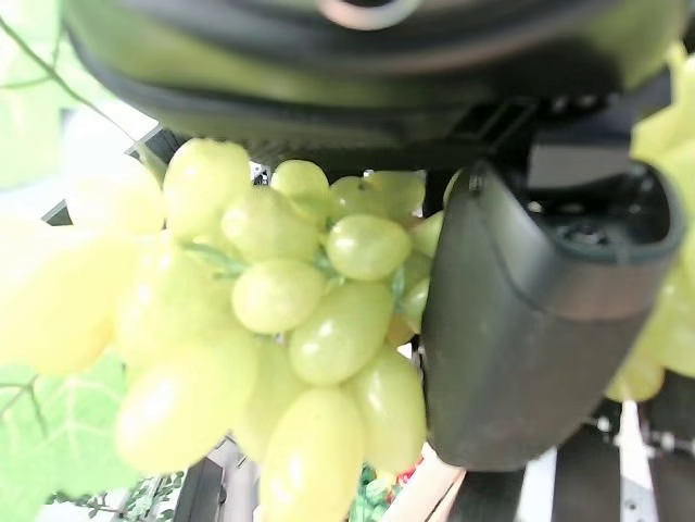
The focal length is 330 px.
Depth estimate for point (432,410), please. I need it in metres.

~0.081m

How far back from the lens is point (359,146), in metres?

~0.066m

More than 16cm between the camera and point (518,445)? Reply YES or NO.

NO

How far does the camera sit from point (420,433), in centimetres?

~8.3cm

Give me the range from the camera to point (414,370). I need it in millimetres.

~84mm

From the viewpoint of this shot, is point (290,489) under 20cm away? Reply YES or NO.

YES

